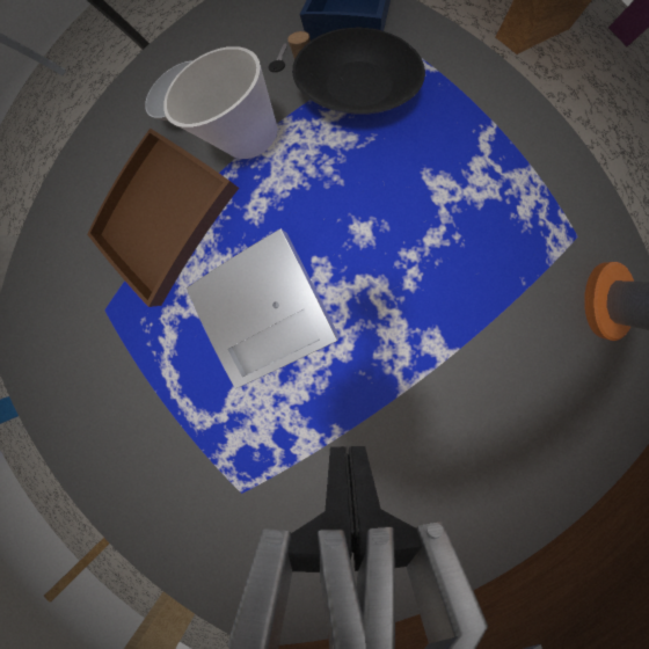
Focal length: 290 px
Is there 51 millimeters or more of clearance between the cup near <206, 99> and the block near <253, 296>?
Yep
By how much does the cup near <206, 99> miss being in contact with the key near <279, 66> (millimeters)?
Roughly 61 millimeters
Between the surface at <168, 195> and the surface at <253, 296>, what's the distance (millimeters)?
Roughly 165 millimeters
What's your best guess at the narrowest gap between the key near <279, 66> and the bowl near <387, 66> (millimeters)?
Roughly 39 millimeters
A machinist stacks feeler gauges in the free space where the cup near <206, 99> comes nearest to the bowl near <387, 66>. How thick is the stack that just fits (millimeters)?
Roughly 30 millimeters
